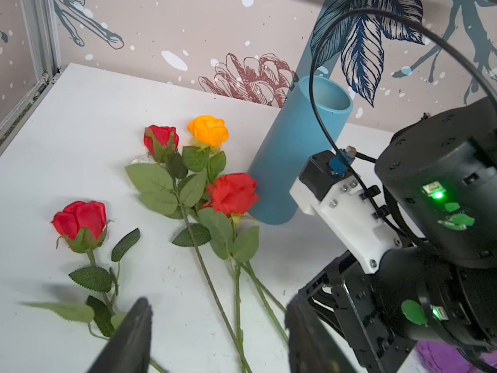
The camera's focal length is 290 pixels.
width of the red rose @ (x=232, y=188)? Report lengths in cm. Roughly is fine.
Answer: Approx. 6cm
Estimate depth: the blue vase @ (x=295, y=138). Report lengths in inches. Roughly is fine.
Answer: Approx. 14in
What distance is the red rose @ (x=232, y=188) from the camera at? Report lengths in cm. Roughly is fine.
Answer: Approx. 40cm
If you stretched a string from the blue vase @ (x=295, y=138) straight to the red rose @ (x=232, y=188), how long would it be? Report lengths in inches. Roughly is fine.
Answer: Approx. 4in
